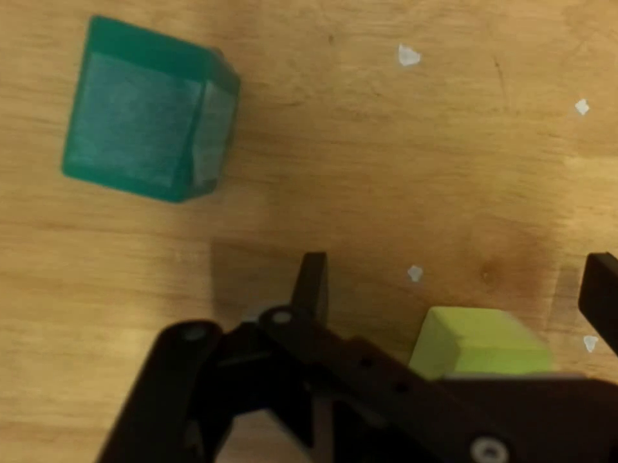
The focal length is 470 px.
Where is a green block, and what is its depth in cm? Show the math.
Position in the image: (144, 116)
Edges: (75, 93), (231, 135)
Size in the image = √((231 − 75)² + (135 − 93)²) = 162 px
True size ≈ 4.3 cm
Distance = focal length × true size ÷ size in the image = 470 × 4.3 ÷ 162 = 12.5 cm
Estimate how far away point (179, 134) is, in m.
0.116
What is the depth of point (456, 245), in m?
0.169
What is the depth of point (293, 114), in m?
0.156
